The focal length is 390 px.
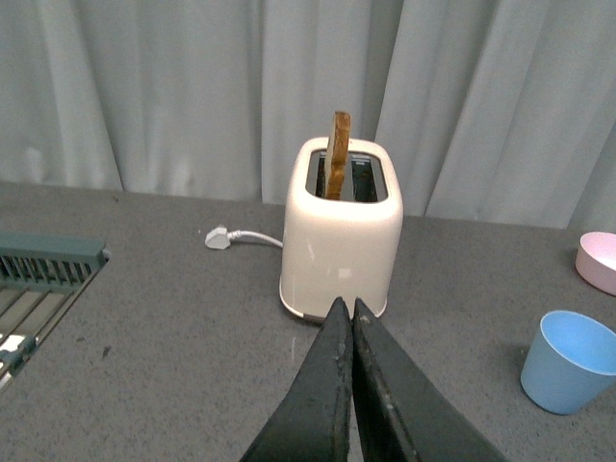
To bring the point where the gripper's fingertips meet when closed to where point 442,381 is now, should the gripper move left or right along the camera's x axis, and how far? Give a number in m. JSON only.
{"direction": "right", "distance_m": 0.137}

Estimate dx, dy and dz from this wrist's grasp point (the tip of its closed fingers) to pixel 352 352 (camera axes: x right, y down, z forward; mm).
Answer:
(1, 3, -20)

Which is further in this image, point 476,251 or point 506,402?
point 476,251

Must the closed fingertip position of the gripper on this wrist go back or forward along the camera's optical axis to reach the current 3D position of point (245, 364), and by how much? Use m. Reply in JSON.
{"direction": "forward", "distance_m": 0.312}

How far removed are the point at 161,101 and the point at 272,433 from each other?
67.0cm

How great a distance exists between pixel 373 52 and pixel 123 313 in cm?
50.3

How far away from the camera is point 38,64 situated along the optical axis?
610 millimetres

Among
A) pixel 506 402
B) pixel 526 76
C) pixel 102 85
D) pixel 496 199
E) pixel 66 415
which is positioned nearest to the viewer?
pixel 66 415

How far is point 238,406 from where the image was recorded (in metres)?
0.37

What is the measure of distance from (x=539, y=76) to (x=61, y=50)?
718 mm

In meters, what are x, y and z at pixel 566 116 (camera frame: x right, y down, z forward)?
(0.399, -0.184, 0.587)

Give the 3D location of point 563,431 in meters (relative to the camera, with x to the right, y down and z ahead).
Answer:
(0.250, 0.190, 0.371)

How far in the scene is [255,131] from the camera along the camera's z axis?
0.65 m

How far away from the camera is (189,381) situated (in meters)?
0.39

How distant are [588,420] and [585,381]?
73 mm

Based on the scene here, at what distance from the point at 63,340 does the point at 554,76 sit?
0.74 metres

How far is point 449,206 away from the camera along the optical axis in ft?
2.26

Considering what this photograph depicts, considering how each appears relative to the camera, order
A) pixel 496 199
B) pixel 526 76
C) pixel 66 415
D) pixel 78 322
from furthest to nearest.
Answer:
pixel 496 199 > pixel 526 76 > pixel 78 322 > pixel 66 415

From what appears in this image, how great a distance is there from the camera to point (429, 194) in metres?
0.69

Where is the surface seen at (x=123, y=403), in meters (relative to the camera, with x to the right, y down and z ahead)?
(-0.178, 0.162, 0.368)

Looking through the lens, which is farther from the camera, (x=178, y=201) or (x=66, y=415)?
(x=178, y=201)

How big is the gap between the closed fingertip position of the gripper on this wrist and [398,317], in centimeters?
41.2

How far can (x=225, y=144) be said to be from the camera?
2.164 feet

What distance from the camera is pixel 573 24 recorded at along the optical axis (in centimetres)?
52.4

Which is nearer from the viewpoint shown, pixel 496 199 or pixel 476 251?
pixel 476 251

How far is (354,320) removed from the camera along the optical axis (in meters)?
0.09

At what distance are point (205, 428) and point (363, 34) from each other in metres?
0.54
